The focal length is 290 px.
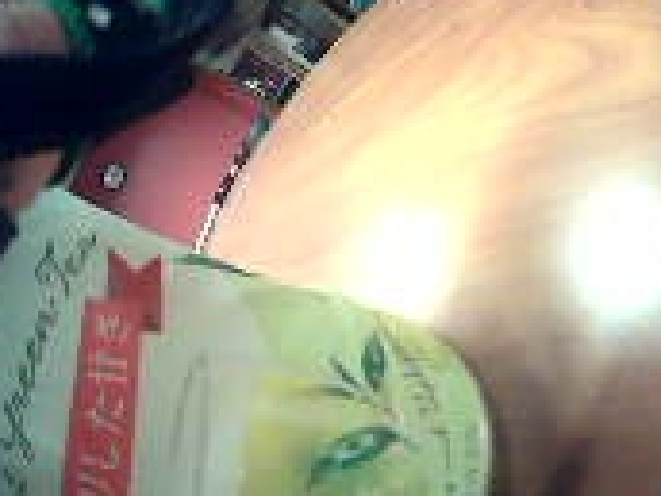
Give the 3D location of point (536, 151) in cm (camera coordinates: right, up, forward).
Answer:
(4.7, 2.4, 5.6)

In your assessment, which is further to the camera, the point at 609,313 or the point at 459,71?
the point at 459,71

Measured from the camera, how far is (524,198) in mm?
55

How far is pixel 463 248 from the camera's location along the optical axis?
6.6cm

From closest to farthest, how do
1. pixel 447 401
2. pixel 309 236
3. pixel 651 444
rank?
pixel 651 444, pixel 447 401, pixel 309 236

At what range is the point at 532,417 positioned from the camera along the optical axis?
0.118ft

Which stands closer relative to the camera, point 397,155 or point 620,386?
point 620,386

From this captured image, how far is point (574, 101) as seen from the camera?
0.050 metres

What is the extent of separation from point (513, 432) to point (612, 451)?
0.060 ft

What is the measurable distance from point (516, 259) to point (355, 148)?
0.443 feet

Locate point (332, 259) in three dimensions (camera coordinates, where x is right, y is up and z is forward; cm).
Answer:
(0.1, -0.5, 12.9)

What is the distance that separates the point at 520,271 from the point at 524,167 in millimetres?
27

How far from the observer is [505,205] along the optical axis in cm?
5.9

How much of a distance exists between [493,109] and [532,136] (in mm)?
22

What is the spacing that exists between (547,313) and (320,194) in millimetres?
157

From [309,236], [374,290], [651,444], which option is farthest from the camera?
[309,236]

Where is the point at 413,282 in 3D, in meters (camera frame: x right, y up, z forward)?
(0.022, -0.009, 0.077)

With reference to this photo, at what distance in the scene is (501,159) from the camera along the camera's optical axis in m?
0.065

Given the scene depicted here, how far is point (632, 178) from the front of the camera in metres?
0.033

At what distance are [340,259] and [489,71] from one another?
95 mm

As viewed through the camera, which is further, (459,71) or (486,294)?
(459,71)

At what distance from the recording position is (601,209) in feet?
0.124

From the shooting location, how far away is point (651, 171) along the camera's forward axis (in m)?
0.030
